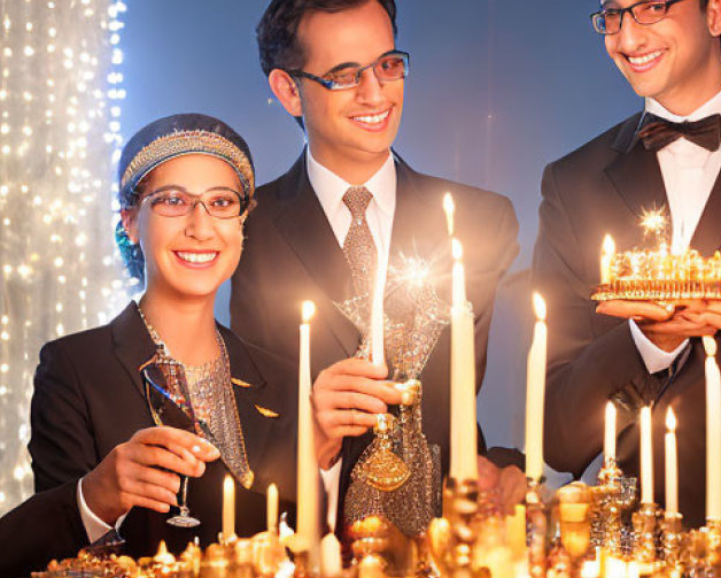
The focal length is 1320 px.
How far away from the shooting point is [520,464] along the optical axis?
14.1ft

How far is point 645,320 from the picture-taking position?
3.31 m

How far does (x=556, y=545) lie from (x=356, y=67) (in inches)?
85.5

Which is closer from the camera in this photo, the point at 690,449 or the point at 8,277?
the point at 690,449

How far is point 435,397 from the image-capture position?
13.5ft

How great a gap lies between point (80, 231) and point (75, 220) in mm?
71

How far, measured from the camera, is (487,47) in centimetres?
522

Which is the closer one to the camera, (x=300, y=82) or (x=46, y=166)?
(x=300, y=82)

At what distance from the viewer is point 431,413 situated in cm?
411

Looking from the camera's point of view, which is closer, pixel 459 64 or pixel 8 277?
pixel 459 64

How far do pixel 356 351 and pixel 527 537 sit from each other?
5.53 ft

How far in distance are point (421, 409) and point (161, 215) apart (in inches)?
41.0

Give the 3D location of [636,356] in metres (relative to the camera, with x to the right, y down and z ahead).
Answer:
(0.82, 0.20, 3.95)

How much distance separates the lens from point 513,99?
16.9 ft

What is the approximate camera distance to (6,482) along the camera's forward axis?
22.8 feet

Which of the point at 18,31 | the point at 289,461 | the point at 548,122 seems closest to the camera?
the point at 289,461

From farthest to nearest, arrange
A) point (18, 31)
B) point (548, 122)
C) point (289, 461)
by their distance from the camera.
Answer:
point (18, 31)
point (548, 122)
point (289, 461)

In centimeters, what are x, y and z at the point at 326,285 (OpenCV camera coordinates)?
(-11, -1, 419)

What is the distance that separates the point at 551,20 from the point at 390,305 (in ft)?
5.51

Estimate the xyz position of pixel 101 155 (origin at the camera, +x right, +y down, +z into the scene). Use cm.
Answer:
(-142, -73, 718)

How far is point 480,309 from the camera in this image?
14.0ft

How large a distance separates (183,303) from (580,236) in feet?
4.41

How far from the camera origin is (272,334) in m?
4.23
